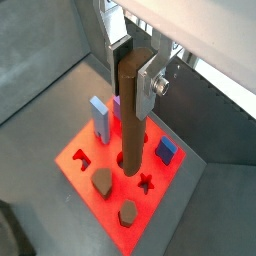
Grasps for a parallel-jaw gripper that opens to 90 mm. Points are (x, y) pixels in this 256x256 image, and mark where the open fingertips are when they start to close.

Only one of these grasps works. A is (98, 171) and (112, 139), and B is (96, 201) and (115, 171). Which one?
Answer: B

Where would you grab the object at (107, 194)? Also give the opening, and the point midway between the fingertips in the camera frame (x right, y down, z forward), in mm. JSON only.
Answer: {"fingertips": [[88, 188], [116, 179]], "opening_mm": 62, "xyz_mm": [-48, 91, 335]}

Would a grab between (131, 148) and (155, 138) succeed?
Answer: No

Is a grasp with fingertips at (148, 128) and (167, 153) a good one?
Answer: No

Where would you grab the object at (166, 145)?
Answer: [[156, 138], [175, 164]]

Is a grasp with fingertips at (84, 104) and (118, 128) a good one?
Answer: Yes

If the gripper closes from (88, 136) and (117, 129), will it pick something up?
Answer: No

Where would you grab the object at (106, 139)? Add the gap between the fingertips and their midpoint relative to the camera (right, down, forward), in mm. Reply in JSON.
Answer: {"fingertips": [[86, 120], [113, 113]], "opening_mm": 60, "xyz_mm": [-55, -18, 340]}

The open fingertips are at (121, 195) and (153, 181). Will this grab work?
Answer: No

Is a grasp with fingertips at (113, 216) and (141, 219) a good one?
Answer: Yes

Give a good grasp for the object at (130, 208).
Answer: [[115, 206], [139, 223]]

